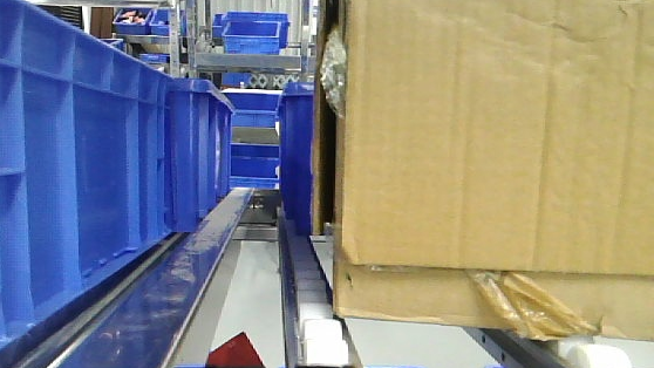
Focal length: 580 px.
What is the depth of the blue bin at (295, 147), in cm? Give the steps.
True size ≈ 16.8 cm
Edges: (294, 221), (296, 82)
Size in pixels = √((296 - 294)² + (221 - 82)²) = 139 px
Depth = focal length · true size / size in pixels = 580 · 16.8 / 139 = 70.1 cm
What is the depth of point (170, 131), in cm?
64.4
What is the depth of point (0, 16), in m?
0.266
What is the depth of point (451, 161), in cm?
32.7
